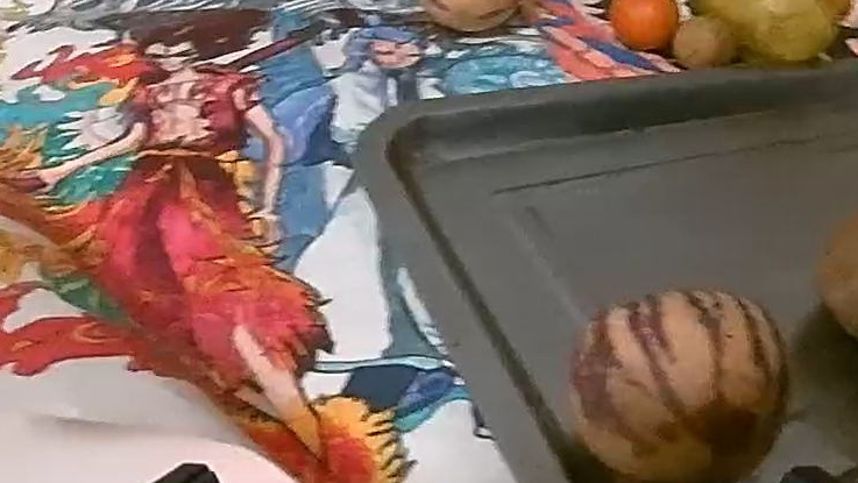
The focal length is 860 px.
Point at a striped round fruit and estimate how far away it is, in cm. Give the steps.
Location: (676, 393)
Opposite edges: (571, 395), (788, 395)
Apparent size = 788 - 571 = 217 px
Real size ≈ 4.9 cm
Distance from the camera = focal length * real size / apparent size = 860 * 4.9 / 217 = 19.4 cm
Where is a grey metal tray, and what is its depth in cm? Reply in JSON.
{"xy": [608, 201], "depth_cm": 30.0}
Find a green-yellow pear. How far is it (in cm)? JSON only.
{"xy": [765, 6], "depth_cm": 36.8}
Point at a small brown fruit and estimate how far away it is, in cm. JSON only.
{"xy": [706, 37], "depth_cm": 37.2}
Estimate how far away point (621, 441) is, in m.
0.181
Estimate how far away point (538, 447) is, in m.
0.196
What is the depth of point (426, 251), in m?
0.247
